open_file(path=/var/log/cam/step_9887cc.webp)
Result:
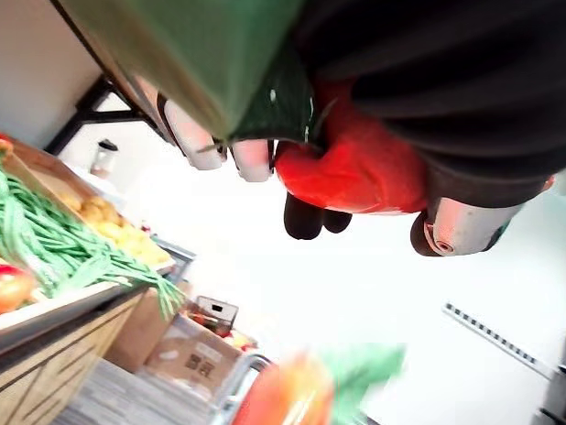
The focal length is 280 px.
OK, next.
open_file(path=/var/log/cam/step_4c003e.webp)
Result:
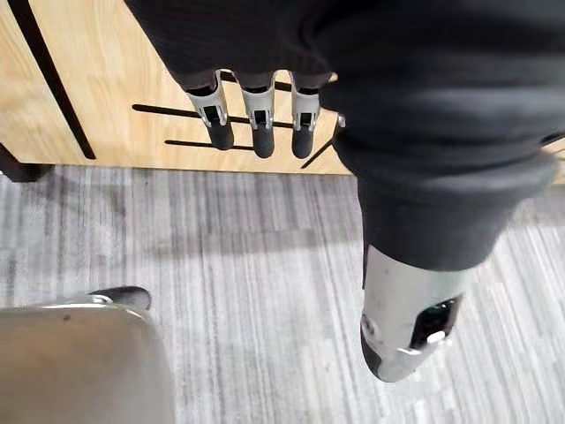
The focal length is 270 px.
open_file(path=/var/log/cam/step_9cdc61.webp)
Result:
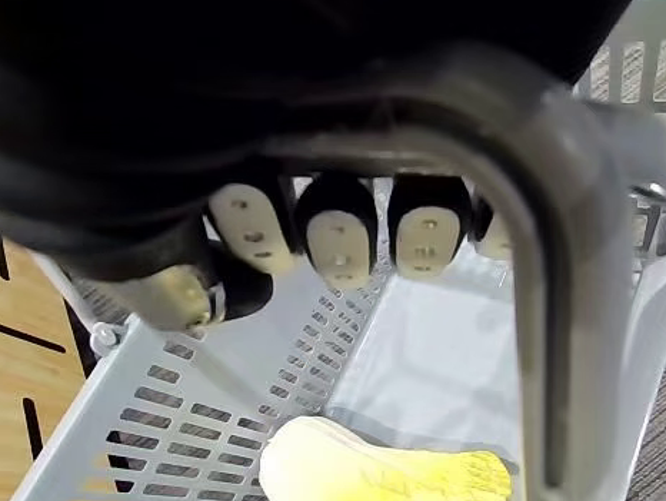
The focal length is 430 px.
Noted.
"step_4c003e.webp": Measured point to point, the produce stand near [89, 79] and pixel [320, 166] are nineteen inches apart.
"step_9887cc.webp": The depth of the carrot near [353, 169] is three inches.
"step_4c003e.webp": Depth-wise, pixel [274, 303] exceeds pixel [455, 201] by twenty-three inches.
